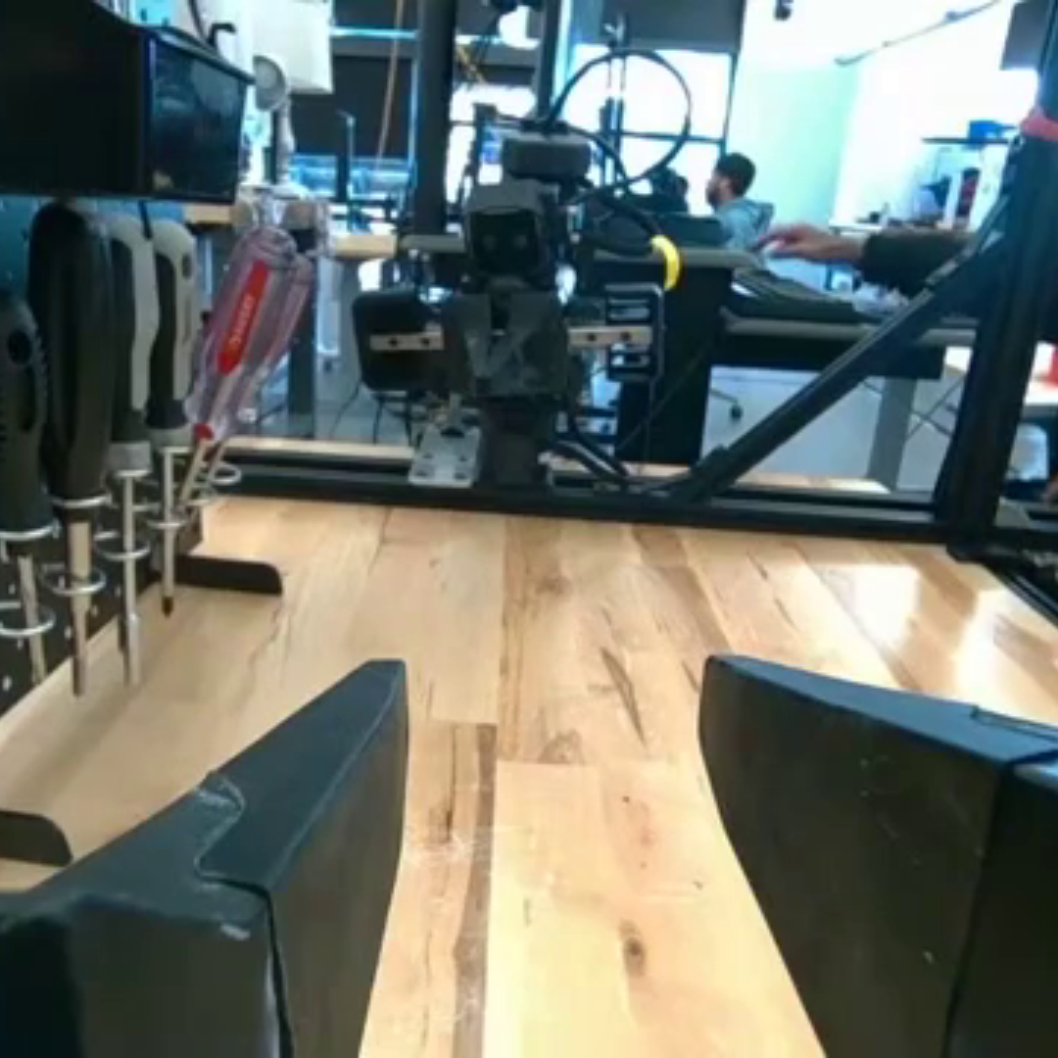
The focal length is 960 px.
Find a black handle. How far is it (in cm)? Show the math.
Position in the image: (1, 380)
Edge pixels: (1, 292), (1, 530)
Size in pixels = 530 − 292 = 238 px
Real size ≈ 8.0 cm
Depth = focal length × real size / size in pixels = 960 × 8.0 / 238 = 32.3 cm
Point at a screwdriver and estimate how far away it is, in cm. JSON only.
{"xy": [74, 295], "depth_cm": 32.7}
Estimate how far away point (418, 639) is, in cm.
54.6
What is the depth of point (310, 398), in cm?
282.0
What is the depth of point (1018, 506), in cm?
78.6
